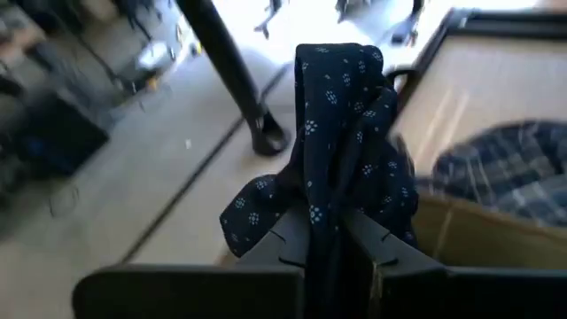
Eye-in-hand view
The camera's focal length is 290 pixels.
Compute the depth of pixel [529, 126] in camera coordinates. 417mm.
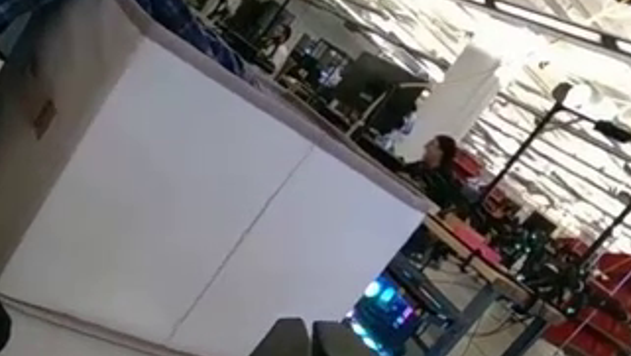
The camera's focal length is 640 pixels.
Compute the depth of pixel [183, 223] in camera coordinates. 414mm.
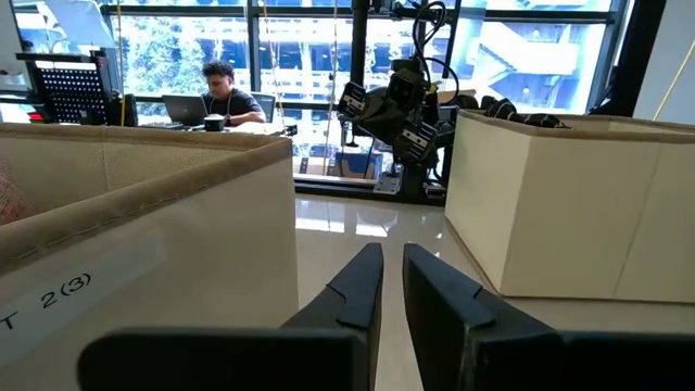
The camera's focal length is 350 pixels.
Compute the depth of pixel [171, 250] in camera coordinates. 135mm.
